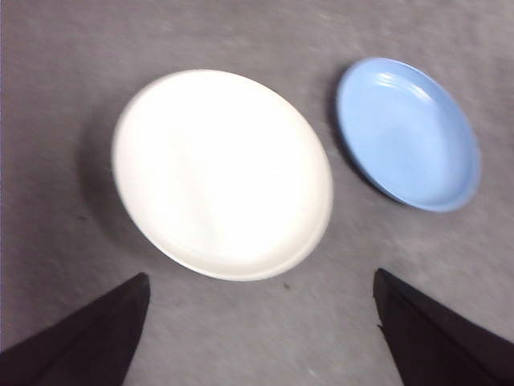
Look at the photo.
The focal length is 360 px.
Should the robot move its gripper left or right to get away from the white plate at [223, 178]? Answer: right
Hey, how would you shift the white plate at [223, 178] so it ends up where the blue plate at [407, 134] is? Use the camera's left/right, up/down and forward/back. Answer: 22.1 cm right, 6.0 cm up, 11.2 cm forward
